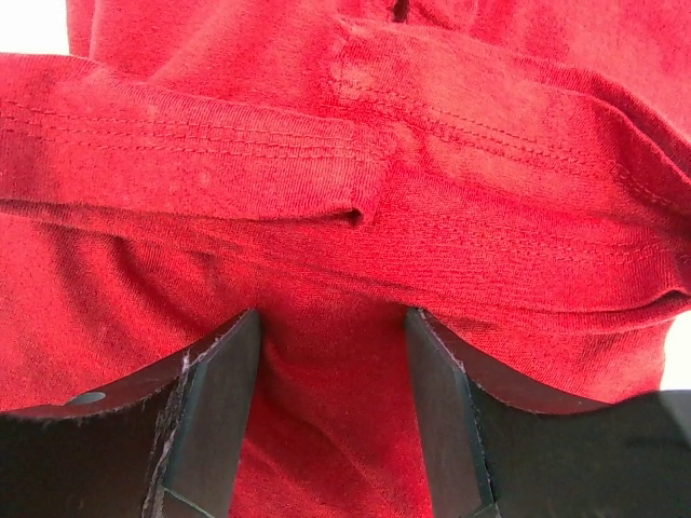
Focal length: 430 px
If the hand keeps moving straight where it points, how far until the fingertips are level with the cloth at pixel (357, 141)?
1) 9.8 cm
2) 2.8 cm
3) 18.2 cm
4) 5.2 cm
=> 2
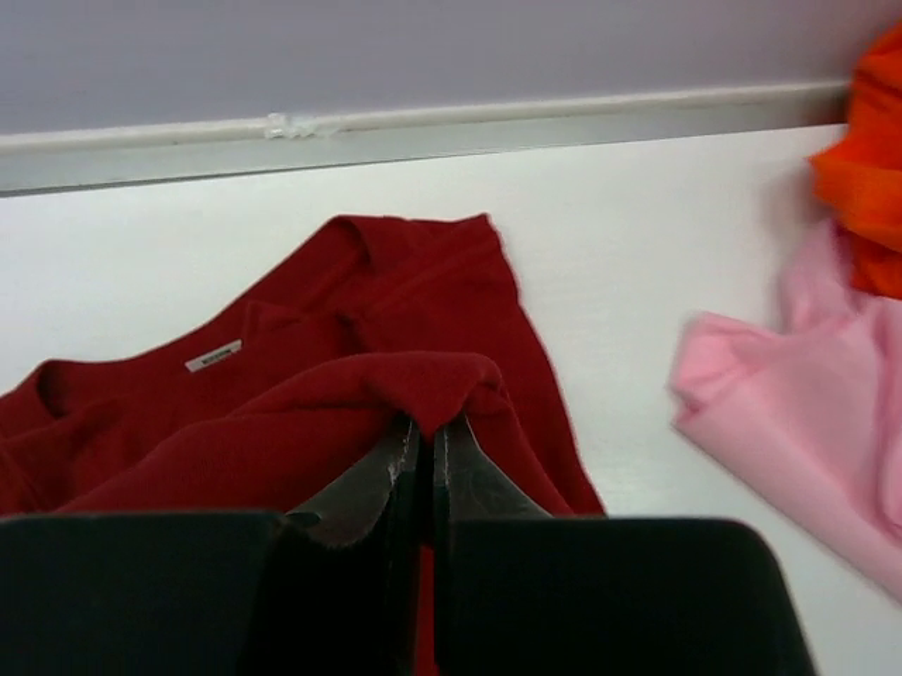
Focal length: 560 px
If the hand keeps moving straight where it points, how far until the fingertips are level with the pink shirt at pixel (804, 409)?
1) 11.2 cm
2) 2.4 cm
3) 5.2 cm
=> 3
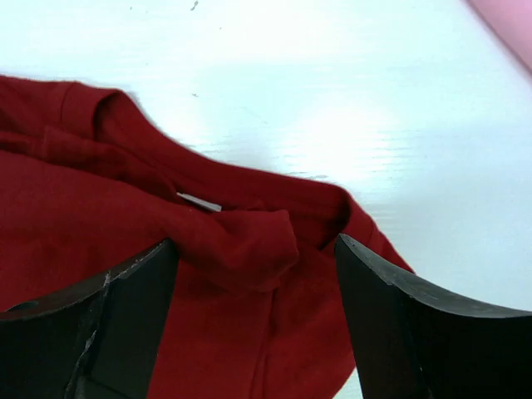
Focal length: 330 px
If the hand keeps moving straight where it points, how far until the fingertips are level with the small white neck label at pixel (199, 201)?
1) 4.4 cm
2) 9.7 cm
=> 1
